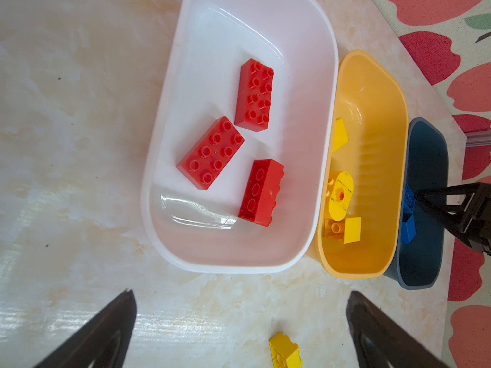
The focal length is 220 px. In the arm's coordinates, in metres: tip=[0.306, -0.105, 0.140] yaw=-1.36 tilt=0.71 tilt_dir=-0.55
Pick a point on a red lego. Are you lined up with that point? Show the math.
Red lego: at (265, 175)
Spot straight below the gripper: (190, 259)
Error right in the picture ≈ 0.091 m
Error up in the picture ≈ 0.056 m
Picture right, in the arm's axes = (cos(yaw), sin(yaw)) = (cos(-1.36), sin(-1.36)) = (0.209, -0.978)
Picture up, in the arm's axes = (-sin(yaw), cos(yaw)) = (0.978, 0.209)
Move = error right × picture right + error up × picture up = 0.091 × (0.209, -0.978) + 0.056 × (0.978, 0.209) = (0.074, -0.077) m
Goal = tip + move = (0.306, -0.105) + (0.074, -0.077) = (0.380, -0.182) m
Distance to move = √(0.074² + (-0.077)²) = 0.107 m
Lined up (within 0.02 m)? 0.107 ≥ 0.02, so no
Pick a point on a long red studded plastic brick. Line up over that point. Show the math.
Long red studded plastic brick: at (203, 164)
Spot straight below the gripper: (190, 259)
Error right in the picture ≈ 0.026 m
Error up in the picture ≈ 0.065 m
Picture right, in the arm's axes = (cos(yaw), sin(yaw)) = (cos(-1.36), sin(-1.36)) = (0.209, -0.978)
Picture up, in the arm's axes = (-sin(yaw), cos(yaw)) = (0.978, 0.209)
Move = error right × picture right + error up × picture up = 0.026 × (0.209, -0.978) + 0.065 × (0.978, 0.209) = (0.069, -0.012) m
Goal = tip + move = (0.306, -0.105) + (0.069, -0.012) = (0.375, -0.117) m
Distance to move = √(0.069² + (-0.012)²) = 0.070 m
Lined up already (within 0.02 m)? 0.070 ≥ 0.02, so no
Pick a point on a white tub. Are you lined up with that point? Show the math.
White tub: at (265, 23)
Spot straight below the gripper: (190, 259)
Error right in the picture ≈ 0.097 m
Error up in the picture ≈ 0.212 m
Picture right, in the arm's axes = (cos(yaw), sin(yaw)) = (cos(-1.36), sin(-1.36)) = (0.209, -0.978)
Picture up, in the arm's axes = (-sin(yaw), cos(yaw)) = (0.978, 0.209)
Move = error right × picture right + error up × picture up = 0.097 × (0.209, -0.978) + 0.212 × (0.978, 0.209) = (0.228, -0.051) m
Goal = tip + move = (0.306, -0.105) + (0.228, -0.051) = (0.534, -0.156) m
Distance to move = √(0.228² + (-0.051)²) = 0.234 m
Lined up (within 0.02 m)? 0.234 ≥ 0.02, so no
